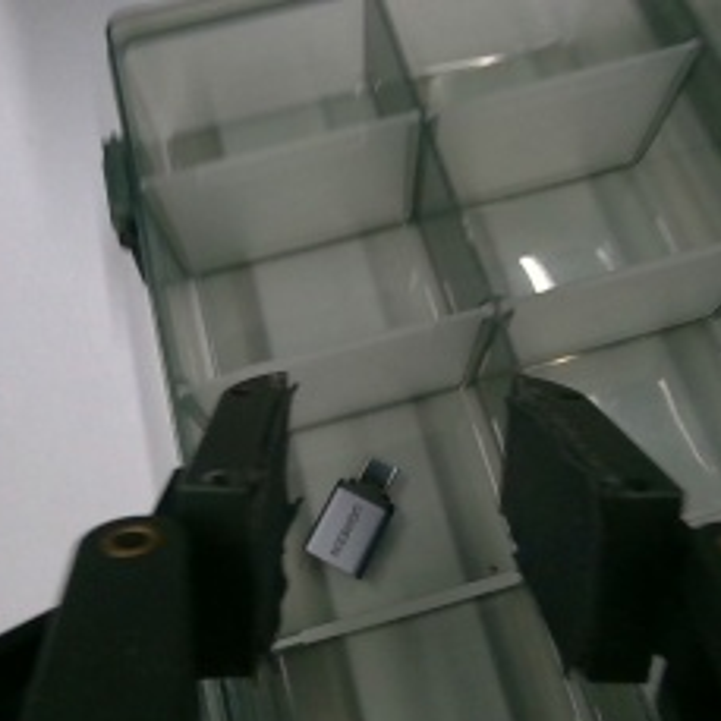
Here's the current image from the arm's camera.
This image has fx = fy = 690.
<question>Where in the image do you see a small silver USB adapter, and how far from the camera (in cm)?</question>
<answer>(351, 524), 15.2 cm</answer>
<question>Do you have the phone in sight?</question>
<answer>no</answer>
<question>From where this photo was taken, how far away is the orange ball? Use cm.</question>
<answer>The camera can't see the orange ball from here.</answer>
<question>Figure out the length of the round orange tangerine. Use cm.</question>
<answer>I can't find the round orange tangerine in this picture.</answer>
